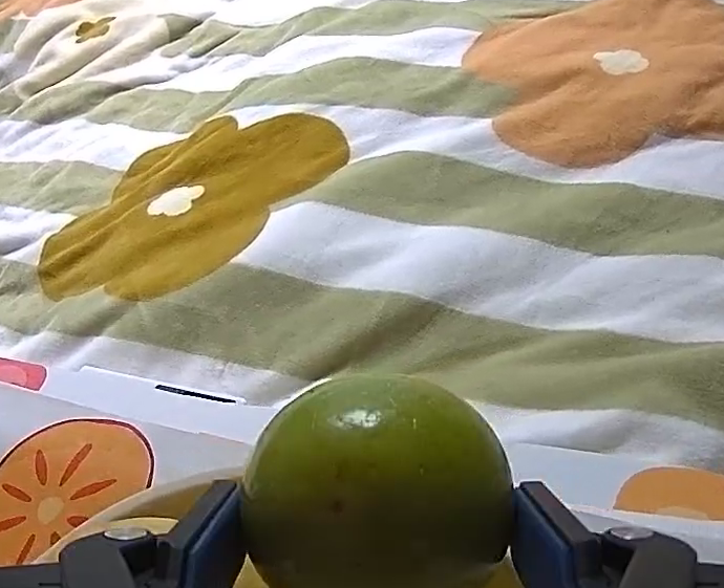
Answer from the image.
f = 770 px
How much distance separates the camera from the green fruit near 376,500? Answer in mm. Answer in a sentence. -> The green fruit near 376,500 lies at roughly 118mm from the camera.
Say whether pixel 119,122 sits closer to the lens than pixel 589,572 does. Write 1 for yes and 0 for no. -> 0
Tell me the distance between the camera and pixel 693,253. Answer in mm. Answer in a sentence. -> From the lens, pixel 693,253 is about 499mm away.
